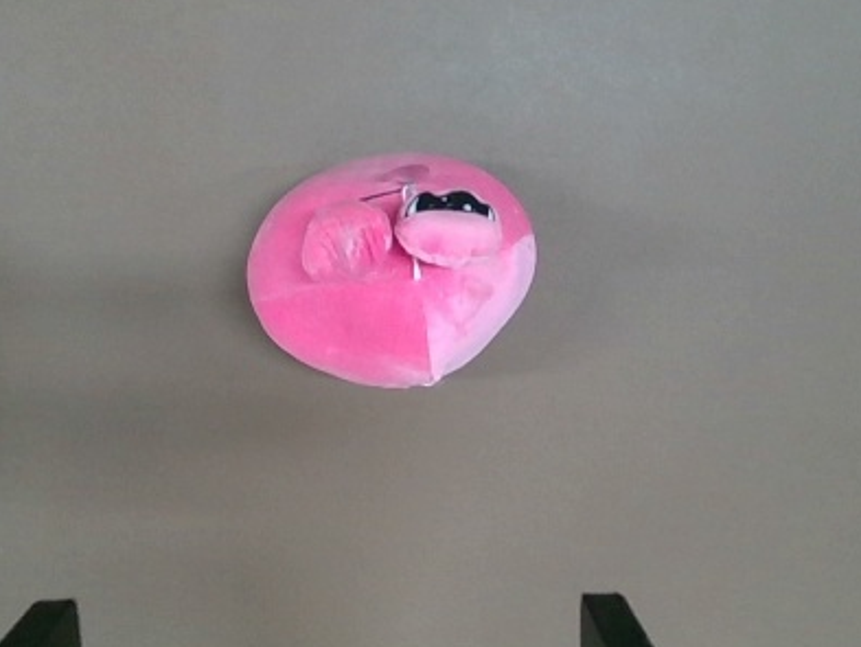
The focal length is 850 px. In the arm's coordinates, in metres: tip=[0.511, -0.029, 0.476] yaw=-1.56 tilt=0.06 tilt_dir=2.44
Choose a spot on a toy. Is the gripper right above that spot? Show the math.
Toy: pixel (395, 292)
Spot straight below the gripper: (387, 315)
Error right in the image ≈ 0.005 m
Error up in the image ≈ 0.015 m
Image right, in the arm's axes = (cos(yaw), sin(yaw)) = (cos(-1.56), sin(-1.56)) = (0.011, -1.000)
Image up, in the arm's axes = (-sin(yaw), cos(yaw)) = (1.000, 0.011)
Move = error right × image right + error up × image up = 0.005 × (0.011, -1.000) + 0.015 × (1.000, 0.011) = (0.015, -0.005) m
New position = tip + move = (0.511, -0.029) + (0.015, -0.005) = (0.526, -0.034) m
Length of the move = √(0.015² + (-0.005)²) = 0.016 m
Lined up (within 0.02 m)? 0.016 < 0.02, so yes
